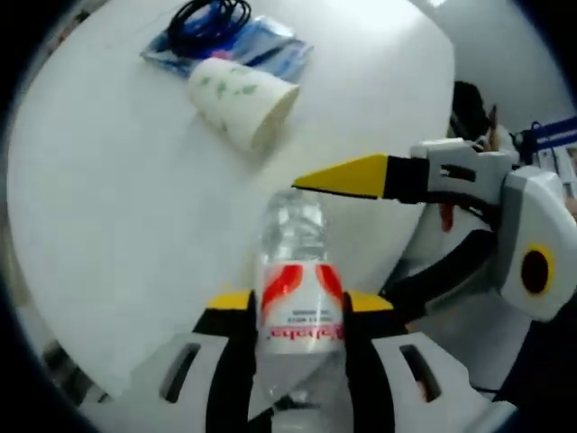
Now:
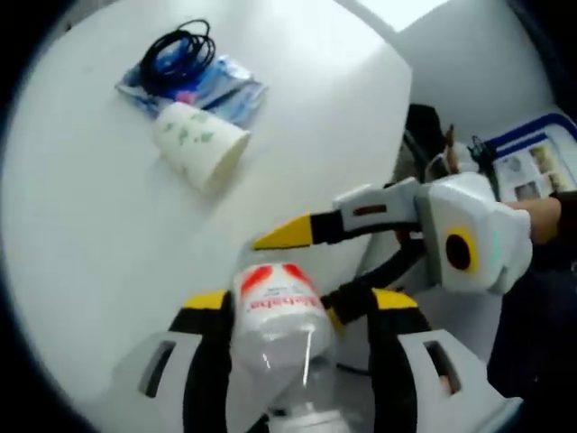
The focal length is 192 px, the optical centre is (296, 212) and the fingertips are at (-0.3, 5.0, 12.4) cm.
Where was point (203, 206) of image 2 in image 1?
[247, 169]
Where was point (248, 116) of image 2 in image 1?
[295, 73]
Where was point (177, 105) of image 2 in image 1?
[212, 60]
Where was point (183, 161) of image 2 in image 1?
[223, 117]
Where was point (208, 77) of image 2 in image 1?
[246, 33]
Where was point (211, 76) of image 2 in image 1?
[249, 33]
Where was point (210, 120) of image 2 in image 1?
[252, 73]
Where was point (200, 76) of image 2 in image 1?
[237, 33]
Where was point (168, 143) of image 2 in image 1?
[204, 98]
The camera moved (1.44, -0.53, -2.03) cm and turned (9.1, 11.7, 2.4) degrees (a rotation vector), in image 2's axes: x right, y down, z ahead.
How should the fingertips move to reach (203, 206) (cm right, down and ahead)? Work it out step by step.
Same point in image 1: (247, 169)
Lens distortion: small
Corrected for the turn = (247, 169) rotated by (-9.1, -11.7, -2.4) degrees = (203, 201)
Disparity in y = 201 - 206 = -5 px, too small to triangulate
Depth: about 17.8 cm
Right of the camera: about -9.4 cm
Down from the camera: about -0.6 cm
Offset = (right, down, depth) - fingertips = (-9.4, -0.6, 17.8) - (-0.3, 5.0, 12.4) = (-9.1, -5.6, 5.4) cm
If I closed now, would that point be between the fingertips? no
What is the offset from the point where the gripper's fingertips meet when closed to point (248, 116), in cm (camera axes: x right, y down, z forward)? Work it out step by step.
Same point in image 1: (295, 73)
Lens distortion: too large to triangulate
Depth: about 22.5 cm
Right of the camera: about -6.4 cm
Down from the camera: about -12.6 cm
Offset = (right, down, depth) - fingertips = (-6.4, -12.6, 22.5) - (-0.3, 5.0, 12.4) = (-6.1, -17.6, 10.1) cm
If I closed now, would that point be between the fingertips? no
